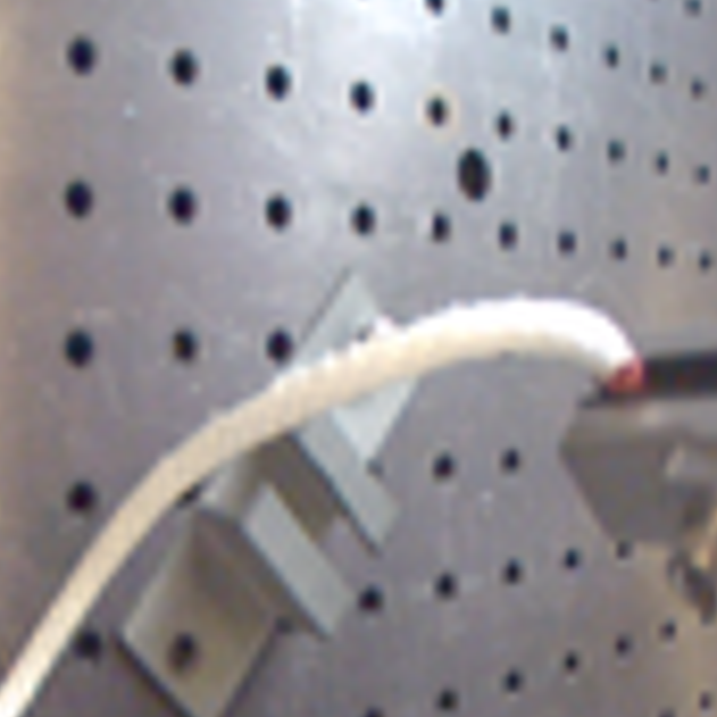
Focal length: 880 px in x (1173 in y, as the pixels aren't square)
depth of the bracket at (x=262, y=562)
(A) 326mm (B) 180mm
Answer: B
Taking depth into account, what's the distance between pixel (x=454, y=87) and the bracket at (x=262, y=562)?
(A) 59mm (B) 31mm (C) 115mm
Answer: C
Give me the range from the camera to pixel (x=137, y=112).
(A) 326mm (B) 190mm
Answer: B
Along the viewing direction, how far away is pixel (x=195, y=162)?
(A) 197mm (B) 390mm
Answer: A
